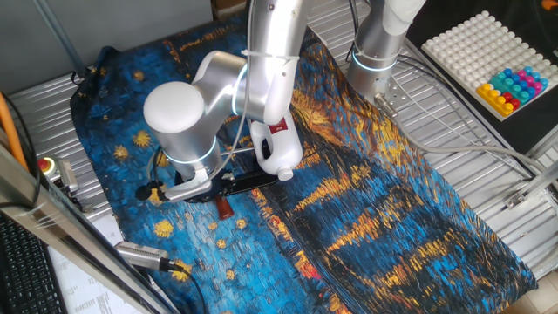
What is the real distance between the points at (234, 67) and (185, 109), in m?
0.138
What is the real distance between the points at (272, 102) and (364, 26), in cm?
49.0
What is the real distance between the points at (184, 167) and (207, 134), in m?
0.096
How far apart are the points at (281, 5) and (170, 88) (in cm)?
21.6
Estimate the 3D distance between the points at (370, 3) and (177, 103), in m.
0.597
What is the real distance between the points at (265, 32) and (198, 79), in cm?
13.4
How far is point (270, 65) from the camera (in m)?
0.665
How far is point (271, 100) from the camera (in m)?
0.673
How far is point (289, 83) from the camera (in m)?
0.687
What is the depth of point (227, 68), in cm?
68.7
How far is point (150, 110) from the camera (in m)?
0.597
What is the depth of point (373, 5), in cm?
95.8
